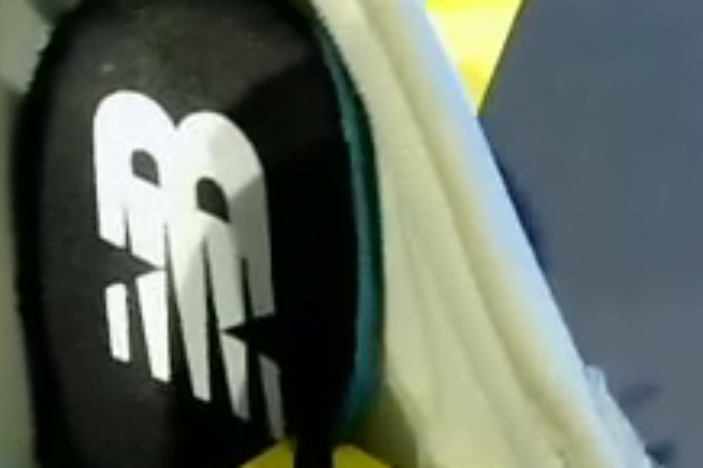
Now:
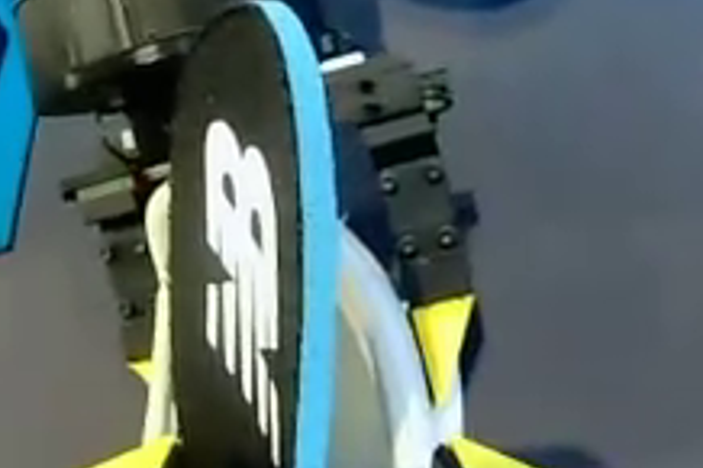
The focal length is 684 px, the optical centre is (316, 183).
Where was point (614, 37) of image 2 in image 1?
out of view
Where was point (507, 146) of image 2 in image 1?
out of view
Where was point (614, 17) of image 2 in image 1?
out of view
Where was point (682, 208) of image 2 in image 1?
out of view
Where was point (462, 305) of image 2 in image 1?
out of view
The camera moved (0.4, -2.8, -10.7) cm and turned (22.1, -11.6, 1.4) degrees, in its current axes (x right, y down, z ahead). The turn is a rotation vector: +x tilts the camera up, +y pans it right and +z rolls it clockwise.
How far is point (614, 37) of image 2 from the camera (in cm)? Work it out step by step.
Same point in image 1: out of view, so can't triangulate
Estimated depth ≈ 31.1 cm
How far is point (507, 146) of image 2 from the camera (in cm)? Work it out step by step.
Same point in image 1: out of view, so can't triangulate
Estimated depth ≈ 29.5 cm
